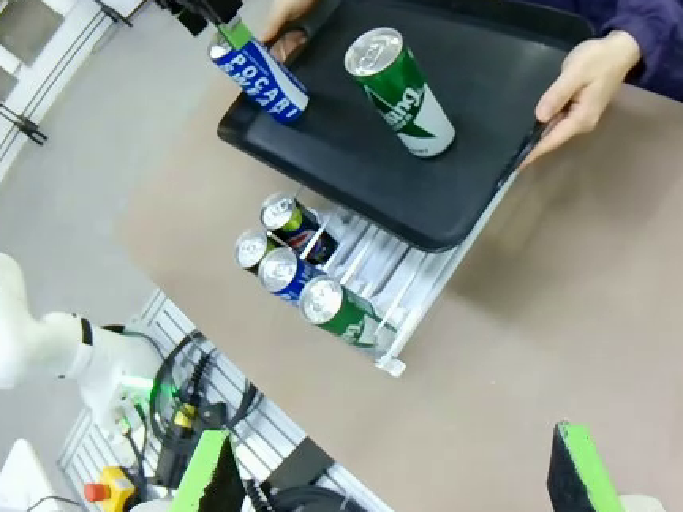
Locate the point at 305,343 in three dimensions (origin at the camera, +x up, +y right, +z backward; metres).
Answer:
(-0.115, -0.048, -0.750)

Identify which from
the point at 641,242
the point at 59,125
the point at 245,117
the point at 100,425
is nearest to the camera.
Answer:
the point at 641,242

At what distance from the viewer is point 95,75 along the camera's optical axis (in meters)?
3.754

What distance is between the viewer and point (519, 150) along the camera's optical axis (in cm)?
50.7

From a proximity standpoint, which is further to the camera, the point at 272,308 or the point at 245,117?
the point at 272,308

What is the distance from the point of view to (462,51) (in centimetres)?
60.2

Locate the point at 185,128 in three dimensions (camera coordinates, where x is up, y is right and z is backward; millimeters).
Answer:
(253, -315, -1110)

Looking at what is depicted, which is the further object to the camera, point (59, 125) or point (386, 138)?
point (59, 125)

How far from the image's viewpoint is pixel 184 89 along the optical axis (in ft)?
9.670

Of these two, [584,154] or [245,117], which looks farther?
[245,117]

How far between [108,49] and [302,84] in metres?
3.793

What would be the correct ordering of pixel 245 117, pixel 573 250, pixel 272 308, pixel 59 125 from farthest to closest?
pixel 59 125, pixel 272 308, pixel 245 117, pixel 573 250

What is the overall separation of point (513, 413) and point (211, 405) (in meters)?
0.579

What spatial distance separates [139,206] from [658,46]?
936 mm

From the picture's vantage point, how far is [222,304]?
0.858m

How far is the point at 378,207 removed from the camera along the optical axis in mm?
579

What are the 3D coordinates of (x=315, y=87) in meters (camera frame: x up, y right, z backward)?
(0.210, -0.035, -0.702)

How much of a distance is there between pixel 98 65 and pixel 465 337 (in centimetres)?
397.4

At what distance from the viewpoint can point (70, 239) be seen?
300.8 centimetres

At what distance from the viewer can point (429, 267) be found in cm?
69.2

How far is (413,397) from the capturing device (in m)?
0.642

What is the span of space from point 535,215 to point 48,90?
4361mm

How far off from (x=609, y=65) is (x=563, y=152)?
0.210 metres
